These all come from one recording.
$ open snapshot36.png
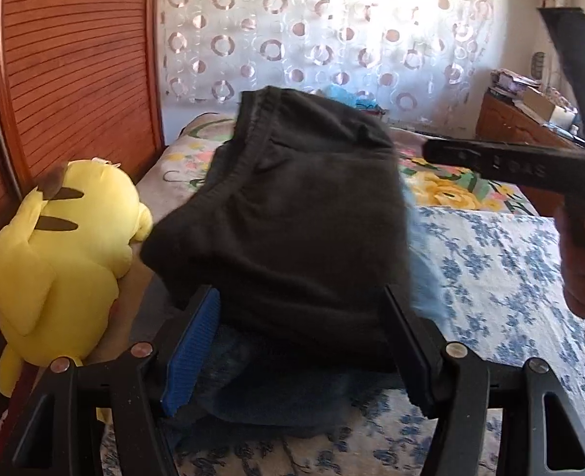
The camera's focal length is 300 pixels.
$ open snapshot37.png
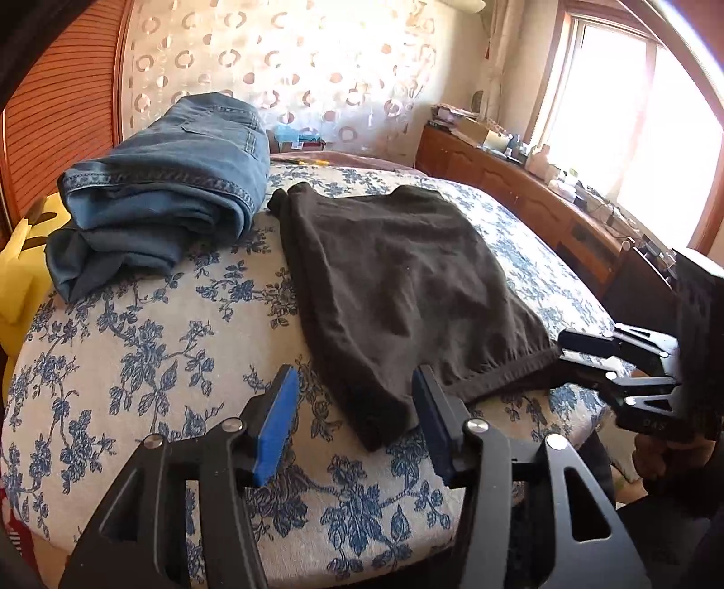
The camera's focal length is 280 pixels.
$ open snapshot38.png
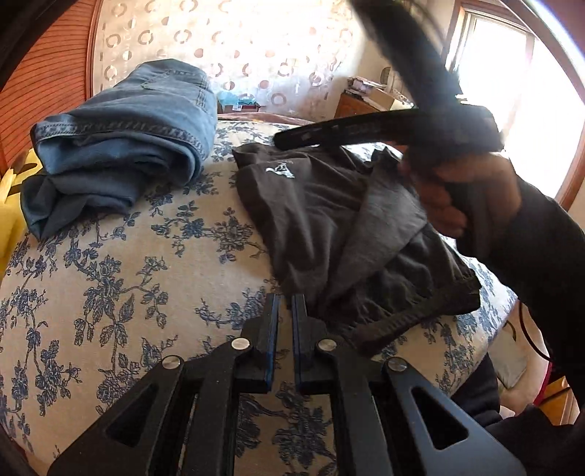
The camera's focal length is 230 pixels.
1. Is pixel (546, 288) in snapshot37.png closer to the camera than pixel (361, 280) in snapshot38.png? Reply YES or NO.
NO
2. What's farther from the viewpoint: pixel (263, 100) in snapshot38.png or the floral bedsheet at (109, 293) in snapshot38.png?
Pixel (263, 100) in snapshot38.png
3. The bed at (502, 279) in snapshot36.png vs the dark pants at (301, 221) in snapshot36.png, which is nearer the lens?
The dark pants
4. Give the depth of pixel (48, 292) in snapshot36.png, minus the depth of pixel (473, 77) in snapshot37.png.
-1.319 metres
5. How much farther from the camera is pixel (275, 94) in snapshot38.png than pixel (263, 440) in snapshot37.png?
1.651 metres
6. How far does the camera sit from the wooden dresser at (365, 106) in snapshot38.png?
Approx. 1.648 metres
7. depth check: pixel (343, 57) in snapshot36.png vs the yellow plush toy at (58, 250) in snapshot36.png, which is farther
Pixel (343, 57) in snapshot36.png
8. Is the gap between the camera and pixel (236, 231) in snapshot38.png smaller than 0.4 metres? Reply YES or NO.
YES
